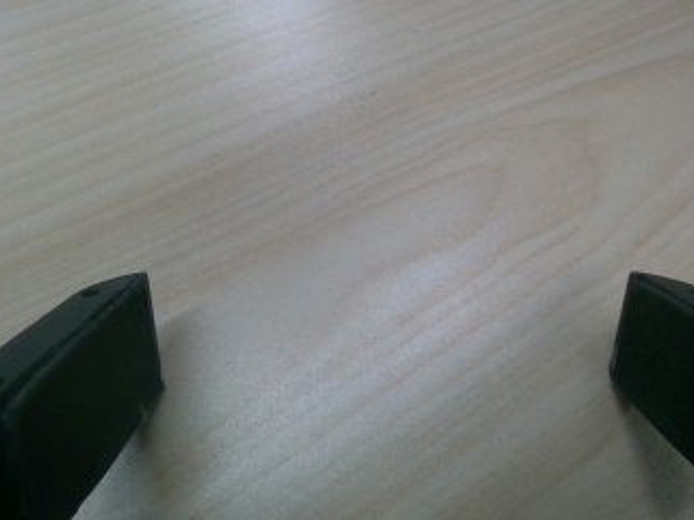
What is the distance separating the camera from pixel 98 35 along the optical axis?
0.588ft

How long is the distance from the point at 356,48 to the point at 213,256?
0.100 m

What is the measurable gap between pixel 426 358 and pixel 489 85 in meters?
0.108

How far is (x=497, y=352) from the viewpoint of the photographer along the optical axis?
132 millimetres

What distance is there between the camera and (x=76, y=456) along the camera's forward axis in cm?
6.9

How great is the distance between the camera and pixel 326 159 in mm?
158

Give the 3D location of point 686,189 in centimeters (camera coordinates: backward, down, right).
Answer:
(-15.9, -2.4, 11.4)

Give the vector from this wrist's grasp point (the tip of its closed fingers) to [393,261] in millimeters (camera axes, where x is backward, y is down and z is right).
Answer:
(-29, -7, 7)

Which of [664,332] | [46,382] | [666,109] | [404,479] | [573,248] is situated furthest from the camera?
[666,109]

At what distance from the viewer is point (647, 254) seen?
148mm

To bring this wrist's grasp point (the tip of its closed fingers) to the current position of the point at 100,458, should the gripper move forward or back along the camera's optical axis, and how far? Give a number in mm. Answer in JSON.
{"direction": "back", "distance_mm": 39}

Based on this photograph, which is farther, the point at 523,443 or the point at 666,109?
the point at 666,109

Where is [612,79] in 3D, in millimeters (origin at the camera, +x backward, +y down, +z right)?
(-180, -69, 101)

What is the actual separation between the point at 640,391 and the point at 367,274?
0.240ft

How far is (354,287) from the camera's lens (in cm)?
13.8

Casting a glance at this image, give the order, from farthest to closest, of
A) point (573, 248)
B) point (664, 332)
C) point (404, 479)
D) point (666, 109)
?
point (666, 109), point (573, 248), point (404, 479), point (664, 332)

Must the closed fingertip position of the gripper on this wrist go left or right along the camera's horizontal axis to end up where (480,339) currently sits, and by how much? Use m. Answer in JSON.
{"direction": "right", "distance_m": 0.030}

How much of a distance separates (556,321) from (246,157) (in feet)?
0.359

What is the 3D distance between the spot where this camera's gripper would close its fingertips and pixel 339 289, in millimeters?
26

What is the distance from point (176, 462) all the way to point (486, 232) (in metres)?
0.109

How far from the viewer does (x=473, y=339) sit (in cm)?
13.3

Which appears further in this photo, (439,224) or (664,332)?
(439,224)

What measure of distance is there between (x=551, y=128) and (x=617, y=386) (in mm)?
91

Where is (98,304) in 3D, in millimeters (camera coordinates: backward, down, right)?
(-77, 7, -41)

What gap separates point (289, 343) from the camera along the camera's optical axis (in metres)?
0.130

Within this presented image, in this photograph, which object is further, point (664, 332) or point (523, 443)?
point (523, 443)

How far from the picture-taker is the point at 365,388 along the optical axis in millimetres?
126
